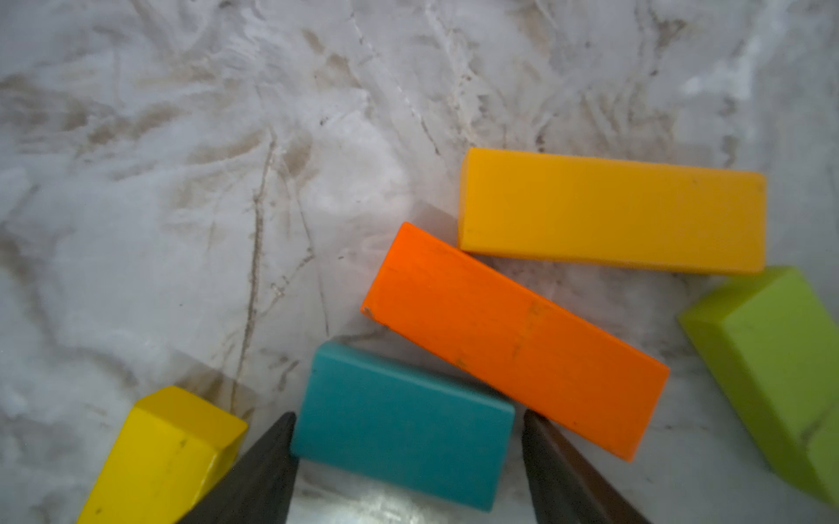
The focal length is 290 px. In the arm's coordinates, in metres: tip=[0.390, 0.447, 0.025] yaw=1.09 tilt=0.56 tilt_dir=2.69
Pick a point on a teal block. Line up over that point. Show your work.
Teal block: pixel (399, 431)
Going straight down, the gripper lands at: (415, 428)
Gap right in the image ≈ -0.005 m
Gap up in the image ≈ 0.004 m
Image right, in the arm's axes = (cos(yaw), sin(yaw)) = (cos(1.09), sin(1.09)) = (0.462, 0.887)
Image up, in the arm's axes = (-sin(yaw), cos(yaw)) = (-0.887, 0.462)
Move = gap right · image right + gap up · image up = -0.005 · (0.462, 0.887) + 0.004 · (-0.887, 0.462) = (-0.006, -0.003) m
Goal = tip + move = (0.390, 0.447) + (-0.006, -0.003) = (0.384, 0.444) m
Length of the move = √((-0.006)² + (-0.003)²) = 0.007 m
Lined up before the move (within 0.02 m)? 0.007 < 0.02, so yes
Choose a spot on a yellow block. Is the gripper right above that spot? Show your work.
Yellow block: pixel (168, 453)
Going straight down, the gripper lands at: (415, 428)
Gap right in the image ≈ -0.070 m
Gap up in the image ≈ -0.003 m
Image right, in the arm's axes = (cos(yaw), sin(yaw)) = (cos(1.09), sin(1.09)) = (0.462, 0.887)
Image up, in the arm's axes = (-sin(yaw), cos(yaw)) = (-0.887, 0.462)
Move = gap right · image right + gap up · image up = -0.070 · (0.462, 0.887) + (-0.003) · (-0.887, 0.462) = (-0.030, -0.063) m
Goal = tip + move = (0.390, 0.447) + (-0.030, -0.063) = (0.360, 0.384) m
Length of the move = √((-0.030)² + (-0.063)²) = 0.070 m
Lined up (within 0.02 m)? 0.070 ≥ 0.02, so no
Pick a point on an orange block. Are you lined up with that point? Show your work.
Orange block: pixel (513, 340)
Going straight down, the gripper lands at: (415, 428)
Gap right in the image ≈ 0.029 m
Gap up in the image ≈ 0.027 m
Image right, in the arm's axes = (cos(yaw), sin(yaw)) = (cos(1.09), sin(1.09)) = (0.462, 0.887)
Image up, in the arm's axes = (-sin(yaw), cos(yaw)) = (-0.887, 0.462)
Move = gap right · image right + gap up · image up = 0.029 · (0.462, 0.887) + 0.027 · (-0.887, 0.462) = (-0.011, 0.038) m
Goal = tip + move = (0.390, 0.447) + (-0.011, 0.038) = (0.379, 0.485) m
Length of the move = √((-0.011)² + 0.038²) = 0.040 m
Lined up (within 0.02 m)? 0.040 ≥ 0.02, so no
